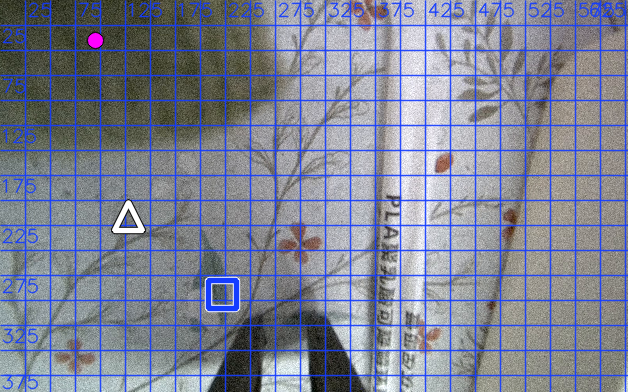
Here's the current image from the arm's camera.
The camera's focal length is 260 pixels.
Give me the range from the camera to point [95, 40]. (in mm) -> 66 mm
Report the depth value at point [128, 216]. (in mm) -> 79 mm
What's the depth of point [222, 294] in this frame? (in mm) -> 89 mm
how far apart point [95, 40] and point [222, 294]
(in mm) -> 80 mm
